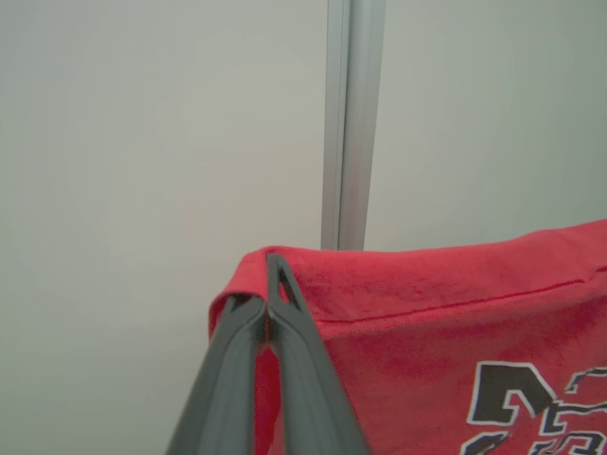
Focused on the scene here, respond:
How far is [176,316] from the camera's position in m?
0.340

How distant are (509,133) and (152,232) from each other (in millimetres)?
475

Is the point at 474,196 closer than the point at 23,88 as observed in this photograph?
No

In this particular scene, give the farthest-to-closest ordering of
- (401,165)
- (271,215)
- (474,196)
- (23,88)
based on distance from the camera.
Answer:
(474,196) > (401,165) > (271,215) > (23,88)

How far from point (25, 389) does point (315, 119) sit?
1.412 feet

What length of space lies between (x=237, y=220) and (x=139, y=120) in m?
0.136

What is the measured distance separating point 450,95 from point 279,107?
216 mm

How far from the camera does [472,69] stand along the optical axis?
0.392 meters

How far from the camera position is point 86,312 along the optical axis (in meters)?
0.291

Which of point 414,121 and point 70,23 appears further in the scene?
point 414,121

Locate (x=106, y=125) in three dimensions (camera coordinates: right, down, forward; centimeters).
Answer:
(-17.3, -9.0, 25.7)

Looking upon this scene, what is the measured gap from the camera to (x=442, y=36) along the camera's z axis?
0.367 m

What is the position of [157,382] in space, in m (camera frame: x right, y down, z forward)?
(-0.180, 0.192, 0.353)

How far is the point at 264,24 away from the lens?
0.951 ft

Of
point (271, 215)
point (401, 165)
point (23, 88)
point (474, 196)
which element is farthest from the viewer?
point (474, 196)

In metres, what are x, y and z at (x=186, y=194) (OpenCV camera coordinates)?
(-0.118, -0.033, 0.303)

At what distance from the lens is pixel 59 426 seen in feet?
1.031

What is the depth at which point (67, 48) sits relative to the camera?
23.1cm

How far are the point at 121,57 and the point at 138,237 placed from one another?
16.1 cm

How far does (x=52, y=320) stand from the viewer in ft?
0.914

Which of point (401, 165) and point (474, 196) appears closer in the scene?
point (401, 165)

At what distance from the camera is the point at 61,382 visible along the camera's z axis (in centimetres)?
29.9

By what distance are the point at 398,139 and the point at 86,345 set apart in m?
0.422
